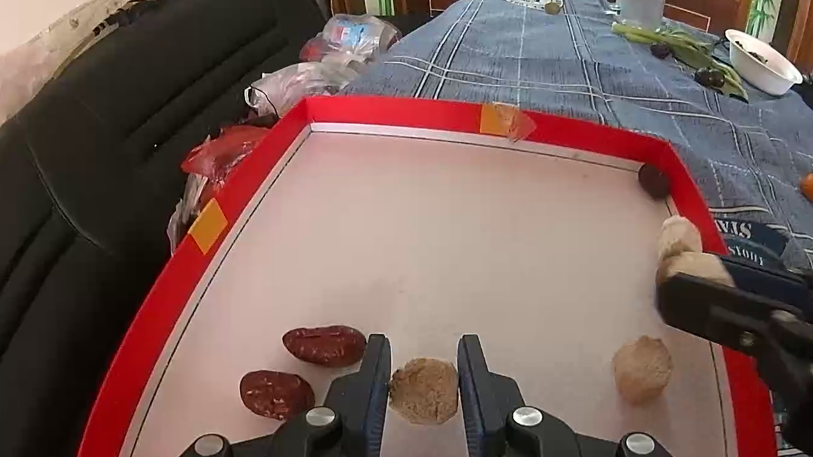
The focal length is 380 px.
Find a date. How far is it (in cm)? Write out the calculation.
Pixel: (331, 346)
Opposite edges: (324, 326), (324, 366)
Span in pixels = 366 - 326 = 40 px
True span ≈ 1.5 cm
Depth = focal length * true span / span in pixels = 380 * 1.5 / 40 = 14.2 cm
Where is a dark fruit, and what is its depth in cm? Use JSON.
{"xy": [652, 178], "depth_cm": 20.4}
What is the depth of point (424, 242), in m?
0.183
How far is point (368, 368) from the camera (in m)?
0.094
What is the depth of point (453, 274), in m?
0.170
